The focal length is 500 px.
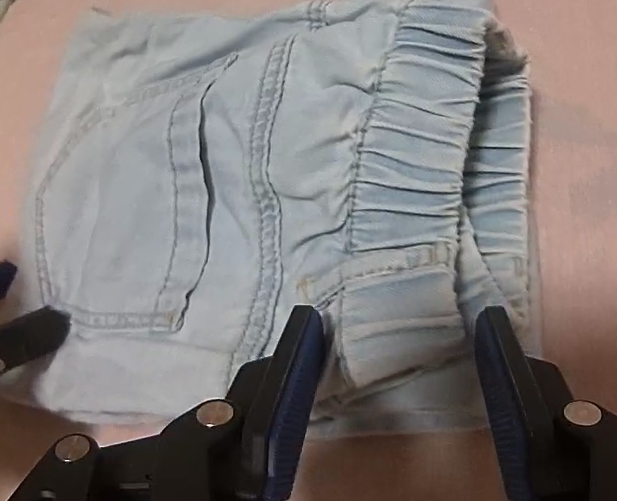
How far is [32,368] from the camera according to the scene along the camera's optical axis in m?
0.180

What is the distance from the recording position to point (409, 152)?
0.127 metres

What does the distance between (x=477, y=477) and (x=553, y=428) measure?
64 mm

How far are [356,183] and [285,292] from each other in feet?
0.118

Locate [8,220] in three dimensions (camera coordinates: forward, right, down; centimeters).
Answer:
(26.5, -18.3, -1.2)

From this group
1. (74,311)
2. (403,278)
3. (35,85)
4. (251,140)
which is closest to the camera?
(403,278)

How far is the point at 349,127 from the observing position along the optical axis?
5.26 inches

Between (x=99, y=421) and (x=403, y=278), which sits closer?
(x=403, y=278)

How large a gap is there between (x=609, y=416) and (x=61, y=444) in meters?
0.094

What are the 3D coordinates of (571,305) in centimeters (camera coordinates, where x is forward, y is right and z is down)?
(13.2, 7.5, 1.8)

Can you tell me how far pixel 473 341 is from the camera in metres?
0.118

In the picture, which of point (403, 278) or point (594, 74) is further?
point (594, 74)

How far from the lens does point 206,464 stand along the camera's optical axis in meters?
0.073

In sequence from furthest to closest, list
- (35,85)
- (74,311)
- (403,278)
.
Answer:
(35,85)
(74,311)
(403,278)

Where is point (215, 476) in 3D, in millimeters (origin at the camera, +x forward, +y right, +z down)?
(73, -16, 35)

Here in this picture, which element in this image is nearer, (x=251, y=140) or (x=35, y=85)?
(x=251, y=140)

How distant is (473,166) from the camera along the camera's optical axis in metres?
0.137

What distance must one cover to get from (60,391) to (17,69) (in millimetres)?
311

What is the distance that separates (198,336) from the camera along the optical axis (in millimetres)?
150

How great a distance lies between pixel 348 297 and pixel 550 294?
6.2cm

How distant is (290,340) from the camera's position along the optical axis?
0.347 ft

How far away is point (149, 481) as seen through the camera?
0.075 metres

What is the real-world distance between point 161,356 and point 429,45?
0.124 meters
